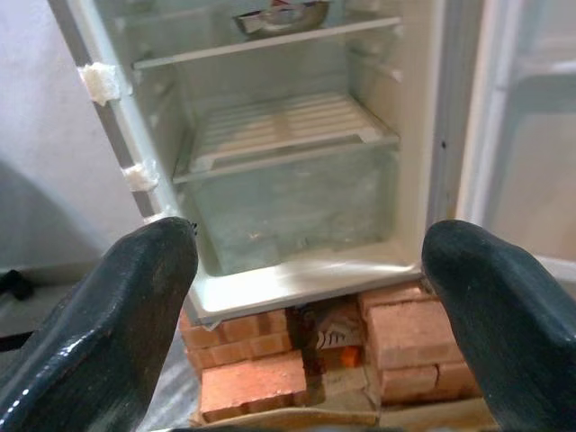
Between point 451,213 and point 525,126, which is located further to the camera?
point 451,213

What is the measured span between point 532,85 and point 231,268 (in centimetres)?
54.2

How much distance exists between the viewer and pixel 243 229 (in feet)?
2.181

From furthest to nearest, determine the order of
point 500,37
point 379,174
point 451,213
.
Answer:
point 379,174
point 451,213
point 500,37

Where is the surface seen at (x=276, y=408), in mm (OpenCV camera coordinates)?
(-26, 364, 692)

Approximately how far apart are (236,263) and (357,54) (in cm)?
46.2

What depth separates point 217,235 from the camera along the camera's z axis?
0.658 metres

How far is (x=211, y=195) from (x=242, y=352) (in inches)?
13.07

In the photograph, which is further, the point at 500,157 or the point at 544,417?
the point at 500,157

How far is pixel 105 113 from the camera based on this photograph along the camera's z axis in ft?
1.427

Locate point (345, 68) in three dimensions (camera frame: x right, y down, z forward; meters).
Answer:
(0.118, -0.315, 0.794)

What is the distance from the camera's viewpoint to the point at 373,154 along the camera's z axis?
2.018 feet

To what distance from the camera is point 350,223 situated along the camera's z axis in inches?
27.59

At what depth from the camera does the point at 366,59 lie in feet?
2.194

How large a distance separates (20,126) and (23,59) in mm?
155

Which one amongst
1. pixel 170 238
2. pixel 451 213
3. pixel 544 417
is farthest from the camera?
pixel 451 213

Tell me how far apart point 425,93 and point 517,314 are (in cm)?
49.1

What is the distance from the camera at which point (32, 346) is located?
5.6cm

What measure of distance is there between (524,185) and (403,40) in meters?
0.255

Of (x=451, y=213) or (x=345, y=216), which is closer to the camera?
(x=451, y=213)

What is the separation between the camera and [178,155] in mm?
627

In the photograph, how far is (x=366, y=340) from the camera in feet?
2.368

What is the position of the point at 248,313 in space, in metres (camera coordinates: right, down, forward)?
(-0.075, 0.177, 0.659)
